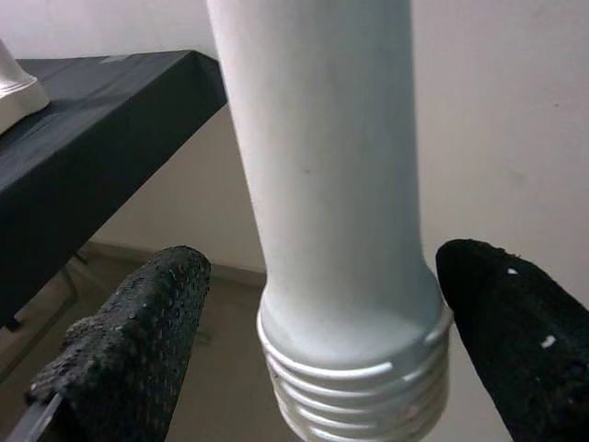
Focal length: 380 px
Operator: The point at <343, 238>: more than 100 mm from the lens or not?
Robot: no
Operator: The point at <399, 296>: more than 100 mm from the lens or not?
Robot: no
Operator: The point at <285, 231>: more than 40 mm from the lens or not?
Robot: yes
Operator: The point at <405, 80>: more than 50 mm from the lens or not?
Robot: yes
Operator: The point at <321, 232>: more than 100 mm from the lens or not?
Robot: no
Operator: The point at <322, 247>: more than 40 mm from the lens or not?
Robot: yes
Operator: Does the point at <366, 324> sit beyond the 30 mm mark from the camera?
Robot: yes
